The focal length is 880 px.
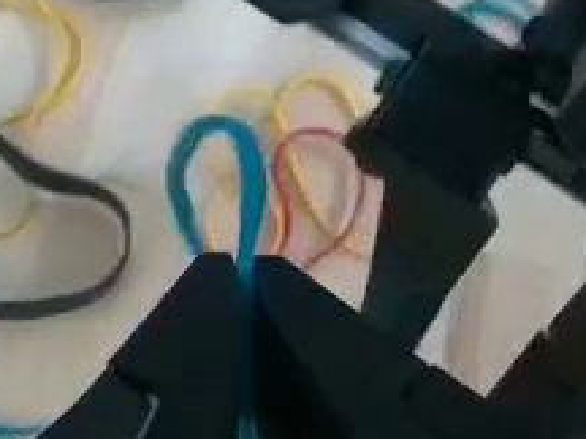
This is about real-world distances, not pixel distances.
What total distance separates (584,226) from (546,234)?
1.5cm

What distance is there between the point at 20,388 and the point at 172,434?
8.32 inches

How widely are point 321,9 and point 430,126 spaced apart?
28 mm

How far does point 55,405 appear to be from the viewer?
261mm

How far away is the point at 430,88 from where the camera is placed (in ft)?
0.524

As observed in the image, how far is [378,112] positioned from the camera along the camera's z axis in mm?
160

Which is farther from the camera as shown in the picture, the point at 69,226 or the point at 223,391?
the point at 69,226

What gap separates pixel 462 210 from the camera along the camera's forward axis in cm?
15.8

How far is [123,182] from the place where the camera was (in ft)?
0.959

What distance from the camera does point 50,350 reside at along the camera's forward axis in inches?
10.48

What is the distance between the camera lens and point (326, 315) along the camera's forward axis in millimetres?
88

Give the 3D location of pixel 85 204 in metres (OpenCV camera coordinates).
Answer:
(-0.069, -0.005, 0.287)

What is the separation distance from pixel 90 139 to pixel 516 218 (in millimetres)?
148

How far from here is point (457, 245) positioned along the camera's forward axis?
0.163 meters

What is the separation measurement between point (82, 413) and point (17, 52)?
0.260 meters

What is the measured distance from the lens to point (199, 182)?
297 millimetres

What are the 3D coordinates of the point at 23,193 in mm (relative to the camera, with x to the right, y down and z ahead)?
(-89, -8, 283)

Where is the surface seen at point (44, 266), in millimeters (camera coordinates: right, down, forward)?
(-79, 15, 276)
